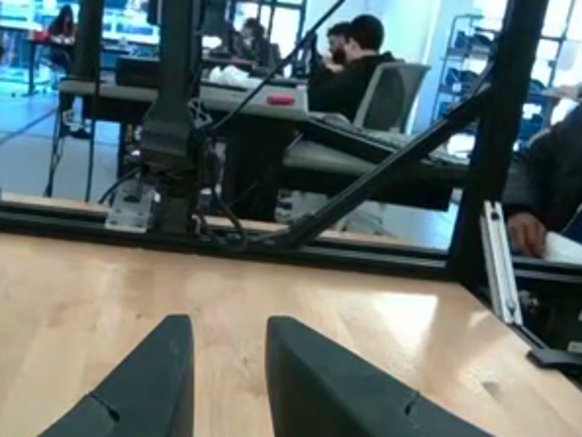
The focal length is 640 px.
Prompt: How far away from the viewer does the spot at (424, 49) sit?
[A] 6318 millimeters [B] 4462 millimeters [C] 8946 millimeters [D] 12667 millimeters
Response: [B]

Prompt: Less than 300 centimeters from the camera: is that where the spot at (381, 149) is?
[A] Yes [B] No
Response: [A]

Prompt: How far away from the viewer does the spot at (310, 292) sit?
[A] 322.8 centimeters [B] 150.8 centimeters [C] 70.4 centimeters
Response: [C]

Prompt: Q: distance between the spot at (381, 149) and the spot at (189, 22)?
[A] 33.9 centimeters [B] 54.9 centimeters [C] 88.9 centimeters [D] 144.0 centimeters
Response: [B]

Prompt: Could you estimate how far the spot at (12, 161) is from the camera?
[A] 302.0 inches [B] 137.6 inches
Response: [B]

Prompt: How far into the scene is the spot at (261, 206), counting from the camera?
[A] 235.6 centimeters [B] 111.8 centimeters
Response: [B]

